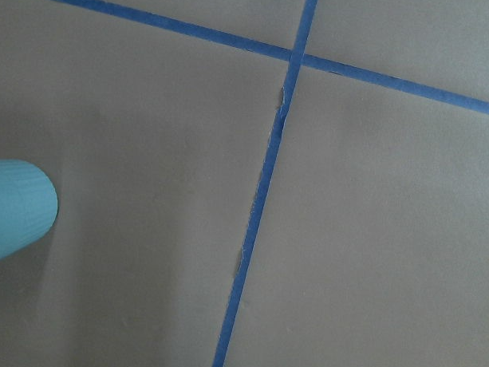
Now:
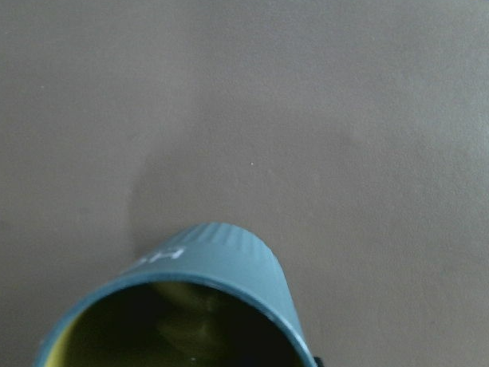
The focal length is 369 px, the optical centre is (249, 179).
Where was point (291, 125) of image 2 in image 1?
[66, 103]
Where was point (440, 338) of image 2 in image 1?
[156, 237]
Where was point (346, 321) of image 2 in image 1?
[99, 224]
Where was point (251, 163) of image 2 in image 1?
[41, 125]
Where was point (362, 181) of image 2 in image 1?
[109, 140]
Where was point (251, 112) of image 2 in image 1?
[42, 94]
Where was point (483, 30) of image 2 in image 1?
[183, 53]
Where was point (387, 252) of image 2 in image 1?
[124, 184]
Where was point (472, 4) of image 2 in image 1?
[177, 36]
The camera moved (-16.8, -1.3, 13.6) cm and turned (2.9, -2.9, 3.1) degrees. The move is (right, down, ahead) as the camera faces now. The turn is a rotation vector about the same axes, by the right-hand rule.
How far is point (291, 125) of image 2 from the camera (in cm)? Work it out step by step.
Same point in image 1: (66, 103)
Lens distortion: small
Corrected for the turn = (66, 103) rotated by (-2.9, 2.9, -3.1) degrees = (87, 133)
Parallax in x = 87 - 291 = -204 px
Pixels from centre = 87 - 249 = -162 px
Depth = (focal length × move right - pixels from centre × move ahead) / parallax = (369 × (-16.8) - (-162) × 13.6) / (-204) = (-6199.2 - (-2203.2)) / (-204) = -3996 / (-204) = 19.6 cm
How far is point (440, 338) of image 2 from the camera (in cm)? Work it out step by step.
Same point in image 1: (156, 237)
Lens distortion: small
Corrected for the turn = (156, 237) rotated by (-2.9, 2.9, -3.1) degrees = (179, 260)
Parallax in x = 179 - 440 = -261 px
Pixels from centre = 179 - 249 = -70 px
Depth = (focal length × move right - pixels from centre × move ahead) / parallax = (369 × (-16.8) - (-70) × 13.6) / (-261) = (-6199.2 - (-952)) / (-261) = -5247.2 / (-261) = 20.1 cm
